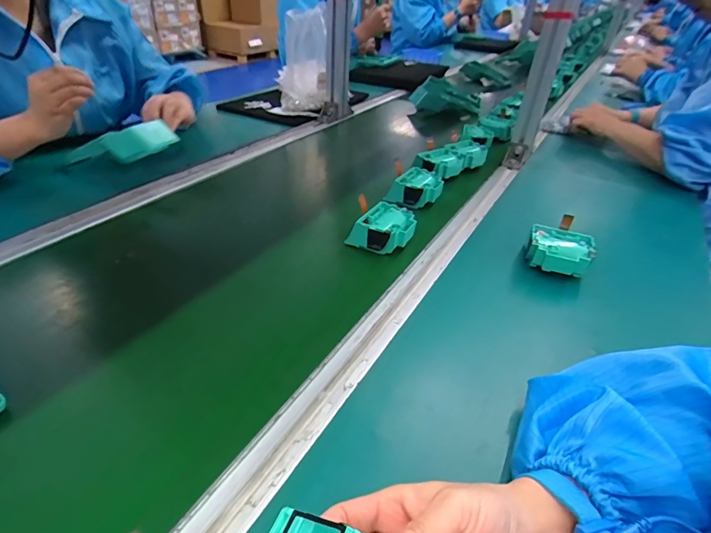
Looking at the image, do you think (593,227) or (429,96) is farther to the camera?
(429,96)

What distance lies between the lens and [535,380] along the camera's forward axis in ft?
1.12

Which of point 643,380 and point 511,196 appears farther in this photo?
point 511,196

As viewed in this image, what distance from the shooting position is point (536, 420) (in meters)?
0.30

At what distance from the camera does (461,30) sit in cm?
254.3

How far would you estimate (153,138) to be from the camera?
2.241 feet

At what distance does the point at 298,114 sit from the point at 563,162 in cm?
59.8

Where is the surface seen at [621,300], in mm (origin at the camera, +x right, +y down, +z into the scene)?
(640, 82, 1007)

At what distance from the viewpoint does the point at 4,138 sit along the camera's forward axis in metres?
0.62

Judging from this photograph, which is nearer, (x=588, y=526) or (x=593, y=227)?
(x=588, y=526)

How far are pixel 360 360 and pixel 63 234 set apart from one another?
0.45 metres

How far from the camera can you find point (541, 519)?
22.5cm

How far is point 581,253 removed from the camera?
0.51m

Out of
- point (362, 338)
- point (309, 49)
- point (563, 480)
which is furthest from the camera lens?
point (309, 49)

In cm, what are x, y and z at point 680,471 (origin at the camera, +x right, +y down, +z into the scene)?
(19.0, 12.0, 24.5)

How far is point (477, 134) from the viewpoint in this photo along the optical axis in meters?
0.89

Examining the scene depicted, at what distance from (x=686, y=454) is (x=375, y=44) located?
5.409ft

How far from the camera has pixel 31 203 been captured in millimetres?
675

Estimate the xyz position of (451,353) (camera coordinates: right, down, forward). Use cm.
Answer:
(26.2, 23.9, 114.1)

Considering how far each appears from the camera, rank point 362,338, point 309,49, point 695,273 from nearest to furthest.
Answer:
point 362,338
point 695,273
point 309,49

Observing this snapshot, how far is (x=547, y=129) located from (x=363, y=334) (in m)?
0.88

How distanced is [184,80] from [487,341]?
96.3 centimetres

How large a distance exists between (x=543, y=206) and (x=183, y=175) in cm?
73.4
